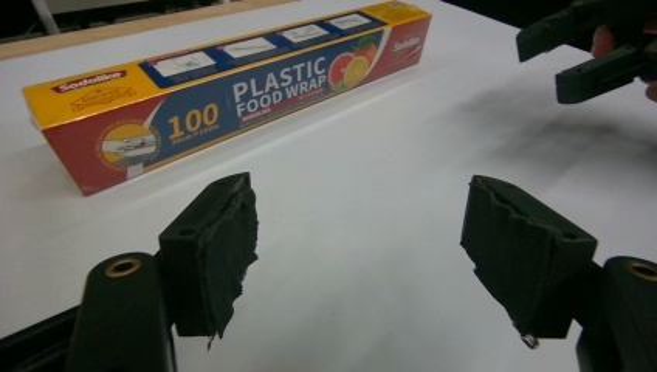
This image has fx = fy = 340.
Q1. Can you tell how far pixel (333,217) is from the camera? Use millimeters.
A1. About 215 millimeters.

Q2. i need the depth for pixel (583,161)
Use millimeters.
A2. About 275 millimeters.

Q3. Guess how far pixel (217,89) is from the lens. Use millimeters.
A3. About 229 millimeters.

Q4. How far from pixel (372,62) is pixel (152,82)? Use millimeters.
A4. About 196 millimeters.

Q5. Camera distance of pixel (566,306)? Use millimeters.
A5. About 69 millimeters.

